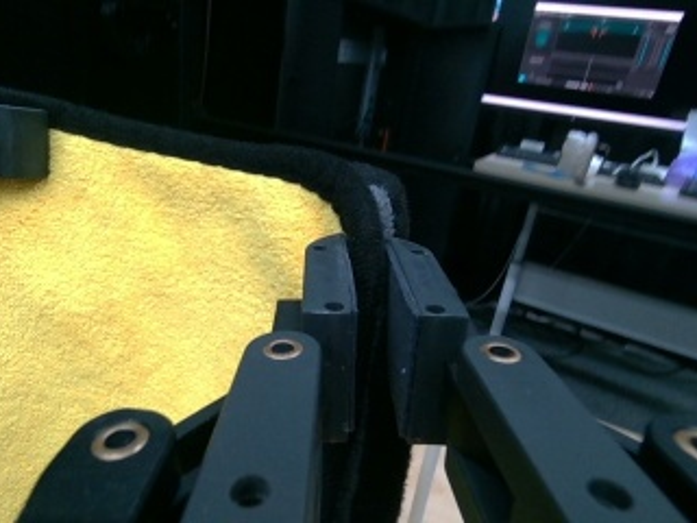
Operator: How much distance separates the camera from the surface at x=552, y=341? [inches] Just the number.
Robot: 76.4
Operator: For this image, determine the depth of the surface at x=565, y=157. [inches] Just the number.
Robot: 46.7
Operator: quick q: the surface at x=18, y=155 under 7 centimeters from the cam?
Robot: no
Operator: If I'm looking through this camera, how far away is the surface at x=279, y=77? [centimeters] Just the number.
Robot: 136.1
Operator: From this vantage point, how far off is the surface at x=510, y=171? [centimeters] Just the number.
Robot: 121.9
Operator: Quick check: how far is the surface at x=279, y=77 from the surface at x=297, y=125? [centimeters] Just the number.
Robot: 18.0
